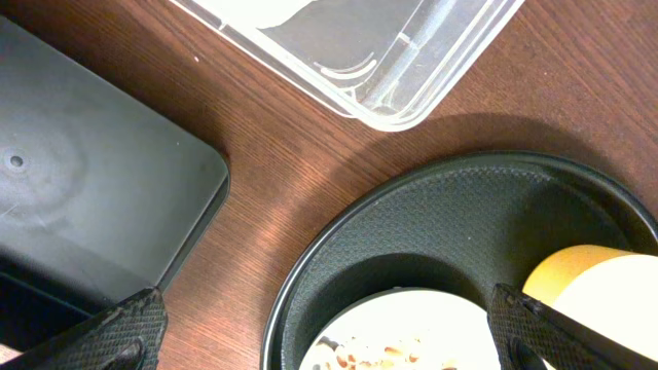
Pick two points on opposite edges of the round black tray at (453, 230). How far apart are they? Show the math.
True size ≈ 27.8 cm
Opposite edges: (280, 293), (619, 184)
Size in the image = √((619 - 280)² + (293 - 184)²) = 356 px
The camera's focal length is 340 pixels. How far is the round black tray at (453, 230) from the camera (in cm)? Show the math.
Depth = focal length × true size / size in the image = 340 × 27.8 / 356 = 26.6 cm
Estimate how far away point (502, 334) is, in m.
0.09
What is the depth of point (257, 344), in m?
0.28
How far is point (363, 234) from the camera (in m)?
0.27
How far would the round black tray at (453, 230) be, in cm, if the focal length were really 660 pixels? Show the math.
Depth = focal length × true size / size in the image = 660 × 27.8 / 356 = 51.5 cm
